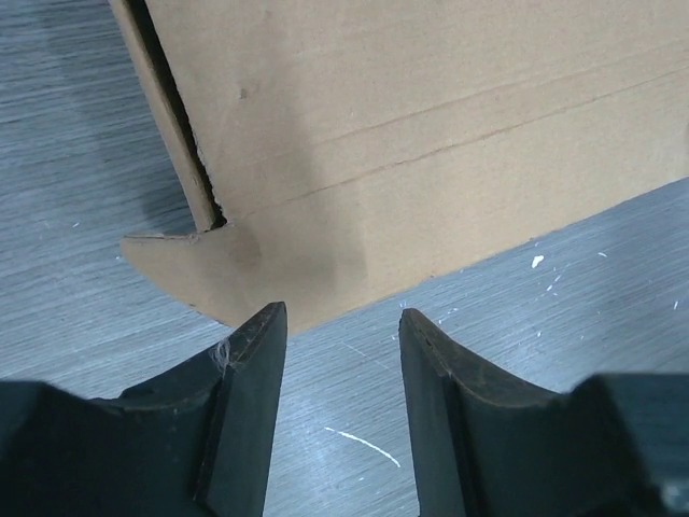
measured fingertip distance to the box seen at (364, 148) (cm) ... 5.8
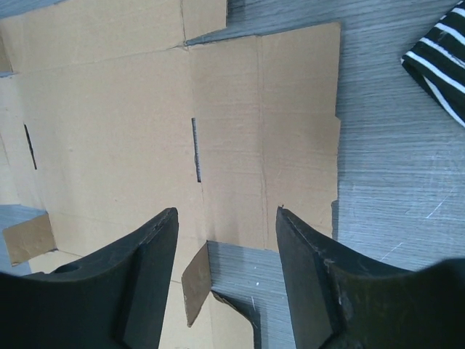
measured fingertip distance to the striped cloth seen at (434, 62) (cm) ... 14.9
